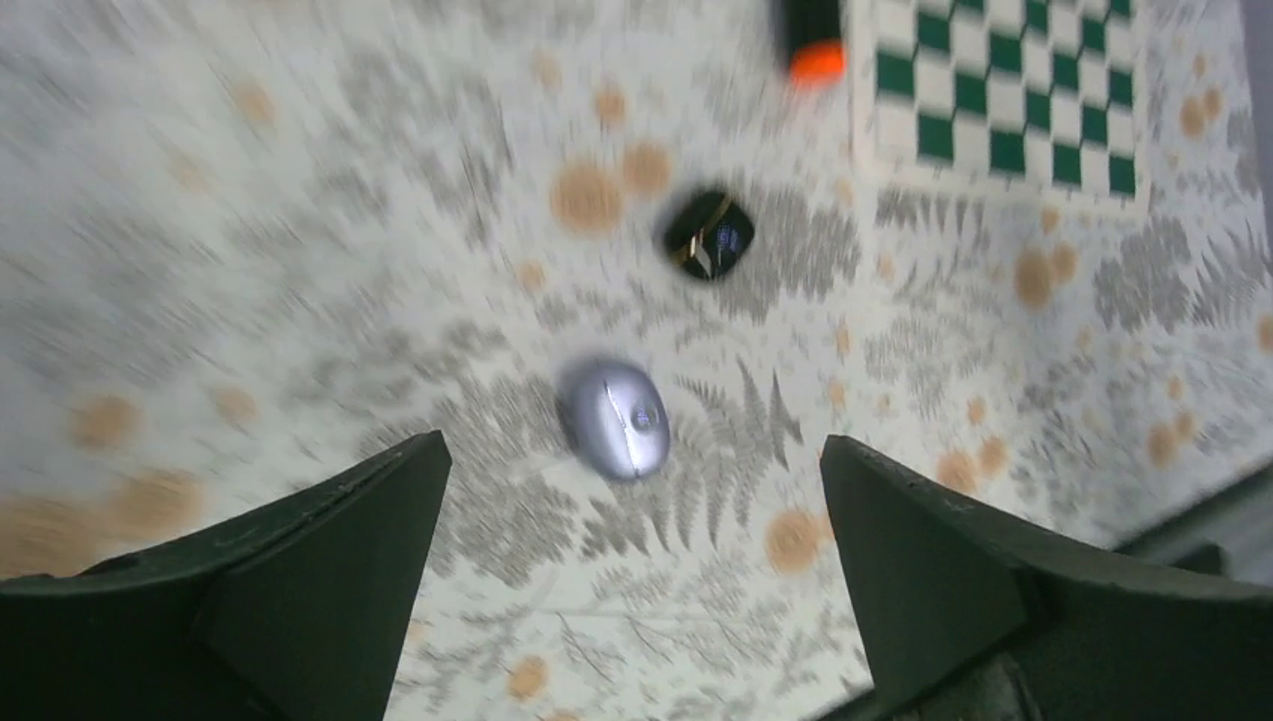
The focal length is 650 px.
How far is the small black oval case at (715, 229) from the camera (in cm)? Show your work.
Physical size ~ 4.8 cm
Opposite edges: (680, 268), (738, 205)
Apparent size = sqrt((738 - 680)**2 + (268 - 205)**2) = 86 px
Distance from the camera = focal length * physical size / apparent size = 650 * 4.8 / 86 = 36.3 cm
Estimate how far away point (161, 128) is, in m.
0.268
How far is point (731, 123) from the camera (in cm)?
38.5
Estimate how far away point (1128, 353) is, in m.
0.549
